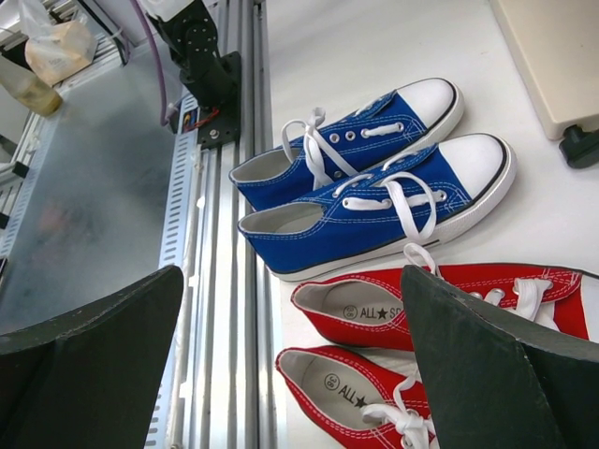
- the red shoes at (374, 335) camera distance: 0.27 m
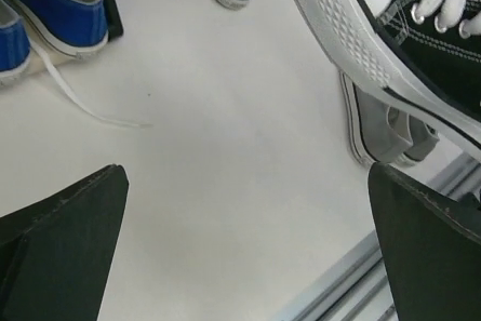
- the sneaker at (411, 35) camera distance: 0.21 m
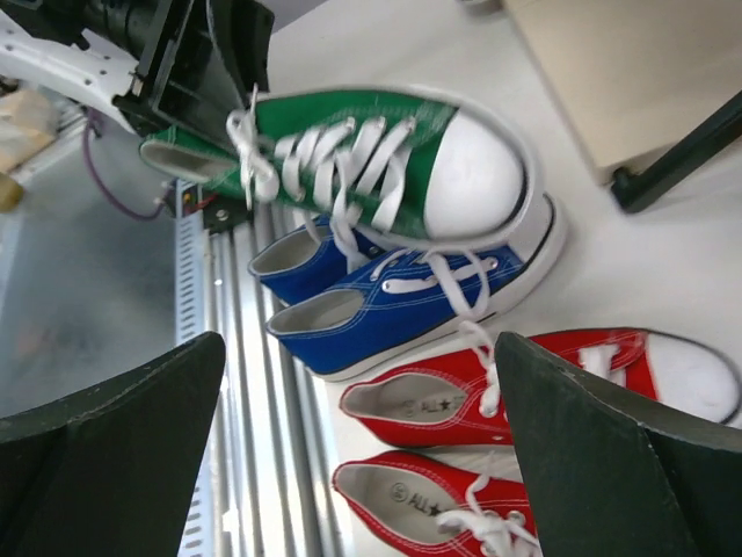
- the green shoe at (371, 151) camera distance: 0.25 m
